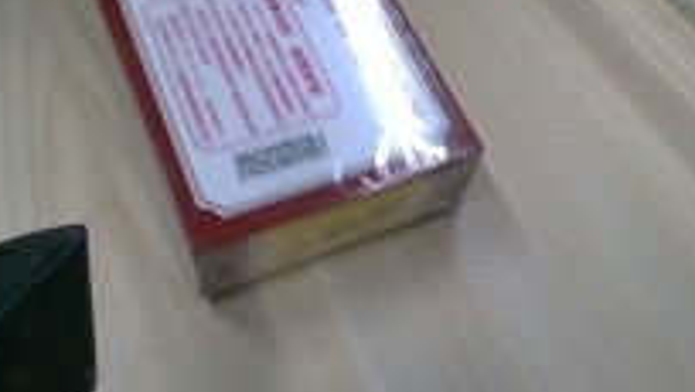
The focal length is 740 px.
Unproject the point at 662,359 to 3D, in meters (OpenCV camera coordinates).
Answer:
(0.061, 0.032, 0.143)

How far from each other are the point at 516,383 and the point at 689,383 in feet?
0.108

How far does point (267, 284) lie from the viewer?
15.2 cm

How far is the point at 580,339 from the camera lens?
0.145m

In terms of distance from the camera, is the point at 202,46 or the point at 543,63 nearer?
the point at 202,46

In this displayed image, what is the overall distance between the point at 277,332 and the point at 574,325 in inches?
2.31

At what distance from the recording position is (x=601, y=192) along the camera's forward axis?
0.542 ft

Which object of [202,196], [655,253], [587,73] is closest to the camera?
[202,196]

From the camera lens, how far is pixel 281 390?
140 millimetres

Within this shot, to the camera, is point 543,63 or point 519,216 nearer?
point 519,216

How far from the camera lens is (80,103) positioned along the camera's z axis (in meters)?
0.181

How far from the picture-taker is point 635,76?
184mm

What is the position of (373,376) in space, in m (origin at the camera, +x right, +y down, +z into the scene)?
(0.005, 0.035, 0.141)

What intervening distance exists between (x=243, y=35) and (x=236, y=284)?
5.1cm

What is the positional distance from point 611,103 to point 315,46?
0.076 metres

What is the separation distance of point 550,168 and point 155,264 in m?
0.090

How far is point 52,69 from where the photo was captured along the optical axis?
0.187 meters

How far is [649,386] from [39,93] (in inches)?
6.03

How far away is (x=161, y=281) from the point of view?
0.503 feet

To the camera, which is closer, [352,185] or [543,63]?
[352,185]

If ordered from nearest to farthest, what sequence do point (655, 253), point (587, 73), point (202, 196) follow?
point (202, 196) → point (655, 253) → point (587, 73)

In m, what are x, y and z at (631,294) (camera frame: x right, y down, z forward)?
(0.058, 0.020, 0.151)

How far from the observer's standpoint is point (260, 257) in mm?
143
